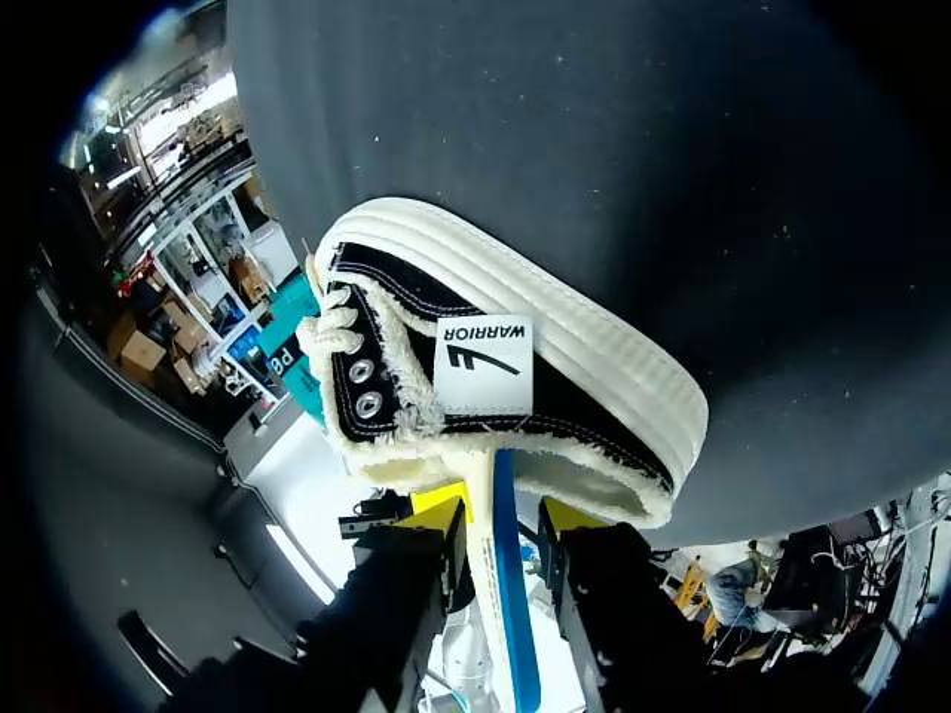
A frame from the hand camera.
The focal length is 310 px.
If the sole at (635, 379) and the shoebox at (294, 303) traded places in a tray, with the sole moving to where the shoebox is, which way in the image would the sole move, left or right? left
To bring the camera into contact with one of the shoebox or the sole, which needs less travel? the sole
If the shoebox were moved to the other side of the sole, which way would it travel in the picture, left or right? right
